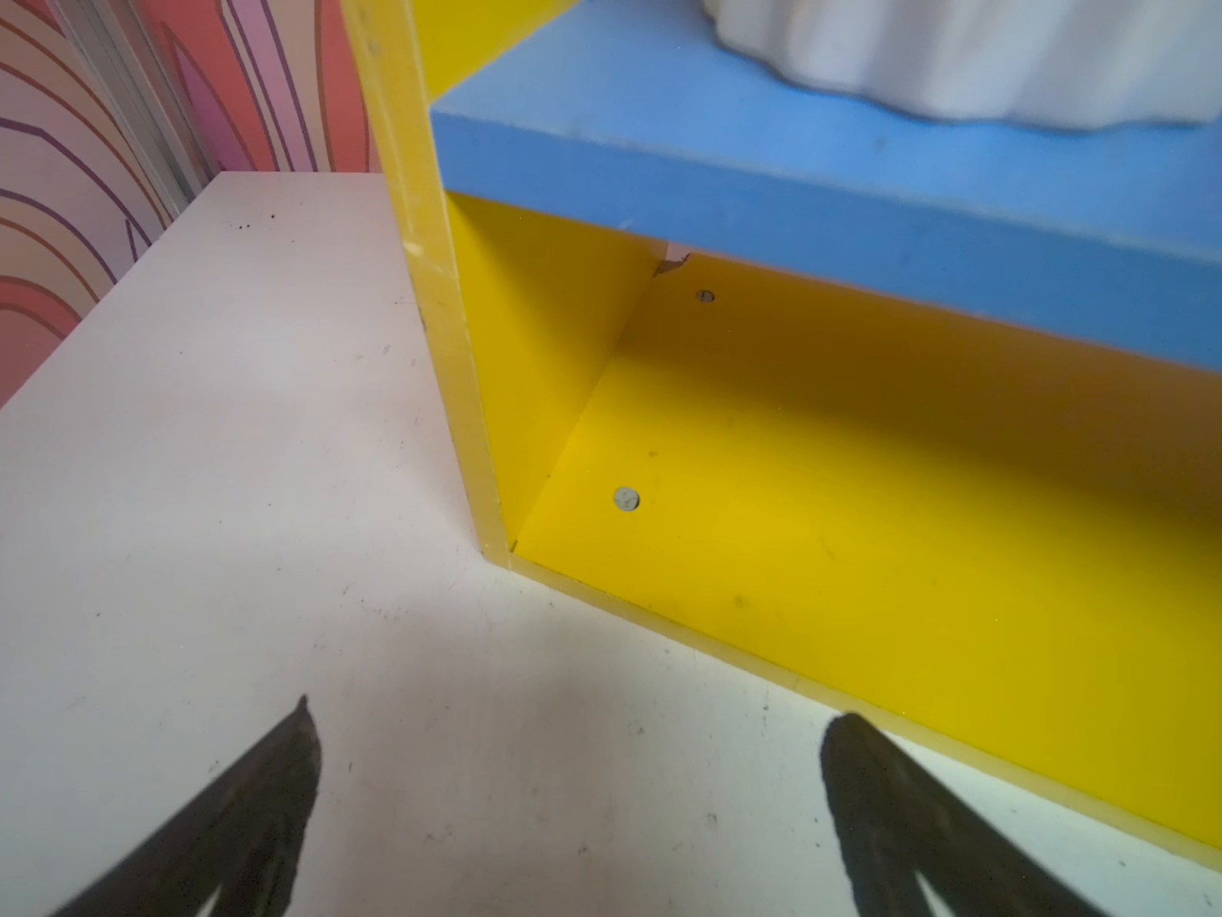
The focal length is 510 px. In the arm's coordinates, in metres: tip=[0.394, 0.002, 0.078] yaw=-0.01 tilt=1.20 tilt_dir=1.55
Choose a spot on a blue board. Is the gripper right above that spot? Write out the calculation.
Blue board: pixel (1122, 237)
Where the gripper would land: (563, 808)
Gap right in the image ≈ 0.059 m
Gap up in the image ≈ 0.026 m
Image right, in the arm's axes = (cos(yaw), sin(yaw)) = (cos(-0.01), sin(-0.01)) = (1.000, -0.010)
Image up, in the arm's axes = (-sin(yaw), cos(yaw)) = (0.010, 1.000)
Move = gap right · image right + gap up · image up = 0.059 · (1.000, -0.010) + 0.026 · (0.010, 1.000) = (0.059, 0.025) m
Target = tip + move = (0.394, 0.002) + (0.059, 0.025) = (0.453, 0.027) m
Distance to move = √(0.059² + 0.025²) = 0.064 m
Lined up (within 0.02 m)? 0.064 ≥ 0.02, so no
